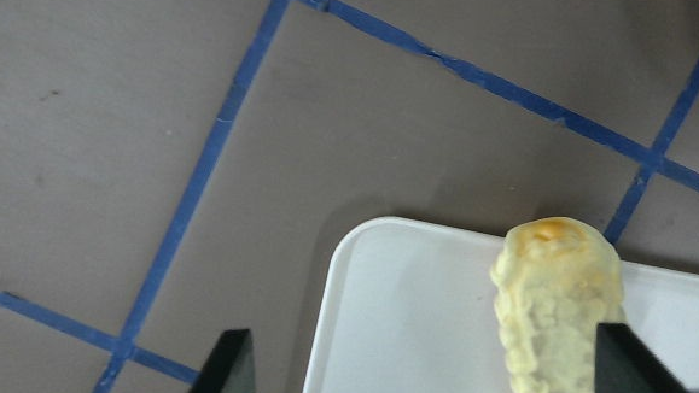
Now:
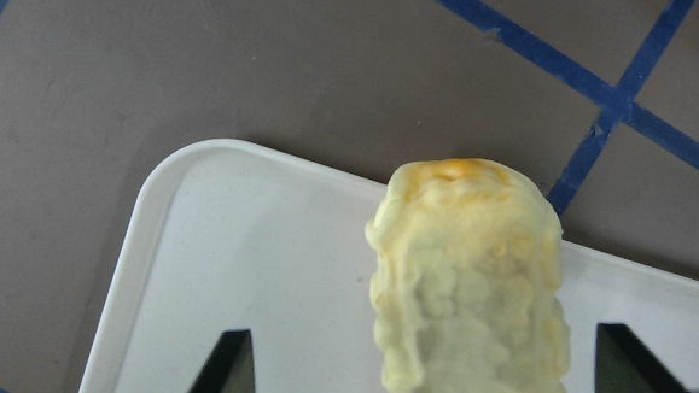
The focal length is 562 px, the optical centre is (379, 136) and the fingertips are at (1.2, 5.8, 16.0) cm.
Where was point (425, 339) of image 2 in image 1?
[537, 341]
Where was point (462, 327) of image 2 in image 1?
[561, 332]
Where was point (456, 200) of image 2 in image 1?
[552, 254]
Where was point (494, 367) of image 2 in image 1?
[582, 355]
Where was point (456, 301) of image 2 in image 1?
[556, 317]
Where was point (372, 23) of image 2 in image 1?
[473, 124]
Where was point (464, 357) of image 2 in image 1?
[563, 350]
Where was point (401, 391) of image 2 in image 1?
[523, 374]
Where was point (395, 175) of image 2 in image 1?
[508, 237]
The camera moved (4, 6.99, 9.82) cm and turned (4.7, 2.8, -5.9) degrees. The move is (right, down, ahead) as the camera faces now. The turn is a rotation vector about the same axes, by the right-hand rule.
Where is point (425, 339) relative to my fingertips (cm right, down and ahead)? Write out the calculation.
Match in image 1: (537, 341)
Lens distortion: small
With the camera's turn undone = (537, 341) rotated by (-4.7, -2.8, 5.9) degrees = (488, 406)
Parallax in y = 406 − 339 = 67 px
Pixels from centre = 406 − 136 = 270 px
Depth = (focal length × move down − pixels from centre × move ahead) / parallax = (562 × 6.99 − 270 × 9.82) / 67 = (3928.38 − 2651.4) / 67 = 1276.98 / 67 = 19.1 cm
Right of the camera = (x − centre x) × depth / focal length = (425 − 379) × 19.1 / 562 = 1.6 cm
Down from the camera = (y − centre y) × depth / focal length = (339 − 136) × 19.1 / 562 = 6.9 cm
Offset = (right, down, depth) − fingertips = (1.6, 6.9, 19.1) − (1.2, 5.8, 16.0) = (0.4, 1.1, 3.1) cm
Would the fingertips close on that exact spot? no
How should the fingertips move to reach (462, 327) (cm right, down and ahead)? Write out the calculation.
Match in image 1: (561, 332)
Lens distortion: small
With the camera's turn undone = (561, 332) rotated by (-4.7, -2.8, 5.9) degrees = (513, 399)
Parallax in y = 399 − 327 = 72 px
Pixels from centre = 399 − 136 = 263 px
Depth = (focal length × move down − pixels from centre × move ahead) / parallax = (562 × 6.99 − 263 × 9.82) / 72 = (3928.38 − 2582.66) / 72 = 1345.72 / 72 = 18.7 cm
Right of the camera = (x − centre x) × depth / focal length = (462 − 379) × 18.7 / 562 = 2.8 cm
Down from the camera = (y − centre y) × depth / focal length = (327 − 136) × 18.7 / 562 = 6.4 cm
Offset = (right, down, depth) − fingertips = (2.8, 6.4, 18.7) − (1.2, 5.8, 16.0) = (1.6, 0.6, 2.7) cm
Would the fingertips close on that exact spot? no
